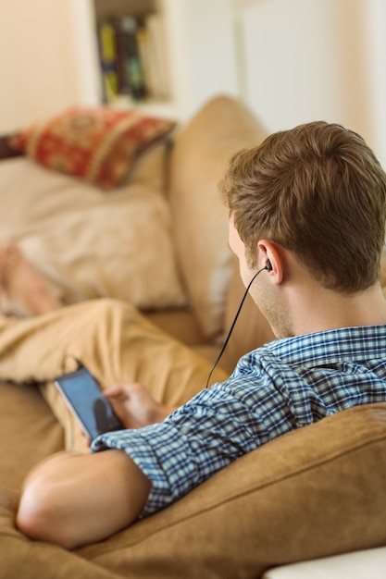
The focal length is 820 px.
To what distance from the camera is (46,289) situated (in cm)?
226

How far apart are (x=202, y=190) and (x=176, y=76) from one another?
89cm

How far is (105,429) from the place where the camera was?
1.40 metres

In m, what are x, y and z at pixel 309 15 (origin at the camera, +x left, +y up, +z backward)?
(-0.31, 0.73, -2.18)

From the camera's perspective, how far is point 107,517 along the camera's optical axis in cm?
86

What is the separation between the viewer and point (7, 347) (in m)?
1.88

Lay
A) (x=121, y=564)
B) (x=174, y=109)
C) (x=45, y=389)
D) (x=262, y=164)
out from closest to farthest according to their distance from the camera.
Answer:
(x=121, y=564) → (x=262, y=164) → (x=45, y=389) → (x=174, y=109)

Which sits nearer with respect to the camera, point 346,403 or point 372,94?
point 346,403

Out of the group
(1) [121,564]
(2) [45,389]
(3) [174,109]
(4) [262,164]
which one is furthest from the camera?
(3) [174,109]

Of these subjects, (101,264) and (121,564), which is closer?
(121,564)

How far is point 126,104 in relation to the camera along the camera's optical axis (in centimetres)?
321

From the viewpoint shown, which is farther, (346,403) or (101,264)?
(101,264)

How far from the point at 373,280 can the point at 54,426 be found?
2.98 ft

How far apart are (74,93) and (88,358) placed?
2162mm

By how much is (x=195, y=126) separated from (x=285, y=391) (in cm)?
159

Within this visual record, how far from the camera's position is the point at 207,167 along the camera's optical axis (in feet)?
7.11

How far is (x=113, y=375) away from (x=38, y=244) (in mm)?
820

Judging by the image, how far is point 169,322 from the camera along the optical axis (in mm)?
2236

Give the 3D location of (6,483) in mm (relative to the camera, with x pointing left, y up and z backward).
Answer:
(314, -326, -1384)

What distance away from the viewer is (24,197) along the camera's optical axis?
2518mm

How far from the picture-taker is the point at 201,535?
2.66 feet

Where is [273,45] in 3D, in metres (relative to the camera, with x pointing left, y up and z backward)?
(-0.23, 0.70, -2.36)

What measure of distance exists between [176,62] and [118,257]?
89 centimetres
